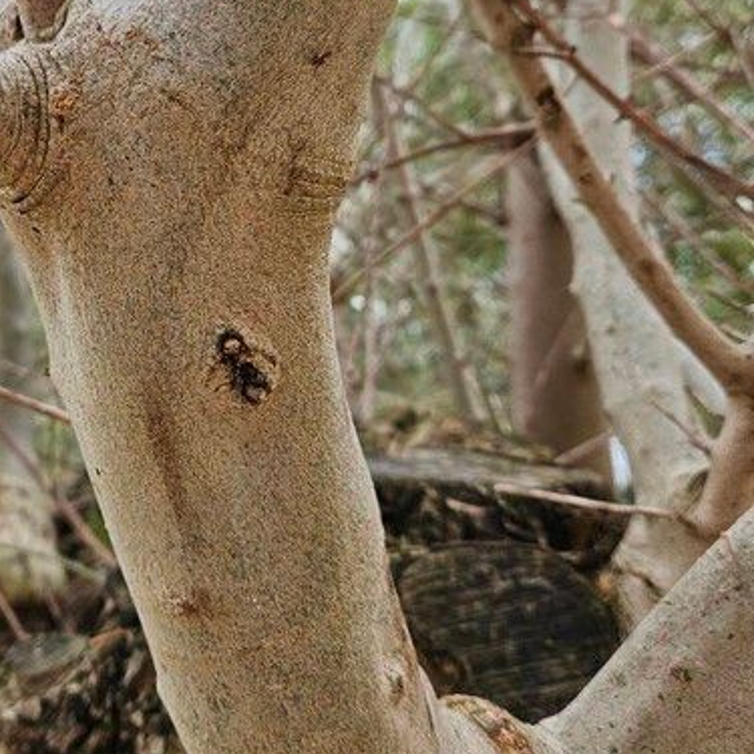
[request] What's the distance from my viewpoint to the curved branch near 584,161?
Options: 62.5 cm | 127.4 cm | 30.6 cm | 260.0 cm
[reply] 62.5 cm
[request] is the knot on trunk near 246,366 further away than 100 cm from cam
Options: Yes | No
[reply] No
[request] Which one is more distant from the lens: point 750,393 or point 204,364?
Options: point 750,393 | point 204,364
[reply] point 750,393
